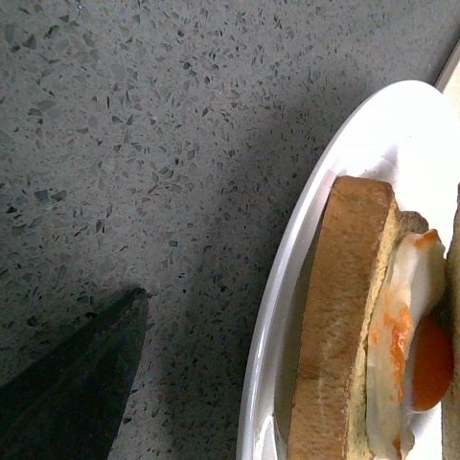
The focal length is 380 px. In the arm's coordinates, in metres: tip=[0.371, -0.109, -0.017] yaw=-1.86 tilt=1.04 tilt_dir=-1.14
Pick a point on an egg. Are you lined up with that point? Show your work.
Egg: pixel (409, 327)
Going straight down, the gripper lands at: (219, 297)
Gap right in the image: about 0.043 m
Gap up in the image: about -0.009 m
Image right, in the arm's axes = (cos(yaw), sin(yaw)) = (cos(-1.86), sin(-1.86)) = (-0.285, -0.958)
Image up, in the arm's axes = (-sin(yaw), cos(yaw)) = (0.958, -0.285)
Move = gap right * image right + gap up * image up = 0.043 * (-0.285, -0.958) + (-0.009) * (0.958, -0.285) = (-0.021, -0.039) m
Goal = tip + move = (0.371, -0.109) + (-0.021, -0.039) = (0.350, -0.148) m
Distance to move = sqrt((-0.021)^2 + (-0.039)^2) = 0.044 m
Lined up (within 0.02 m)? 0.044 >= 0.02, so no
